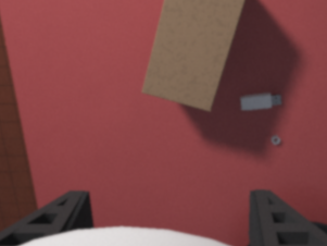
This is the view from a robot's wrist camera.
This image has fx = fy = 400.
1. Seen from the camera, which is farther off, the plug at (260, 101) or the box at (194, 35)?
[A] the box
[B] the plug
[B]
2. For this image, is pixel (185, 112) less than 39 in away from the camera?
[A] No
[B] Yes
[B]
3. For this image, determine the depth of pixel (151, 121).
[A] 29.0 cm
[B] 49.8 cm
[B]
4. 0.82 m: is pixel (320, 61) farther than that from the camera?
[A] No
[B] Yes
[A]
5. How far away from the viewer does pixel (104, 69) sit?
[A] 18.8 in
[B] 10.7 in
[A]
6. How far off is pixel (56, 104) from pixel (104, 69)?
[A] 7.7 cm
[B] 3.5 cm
[A]
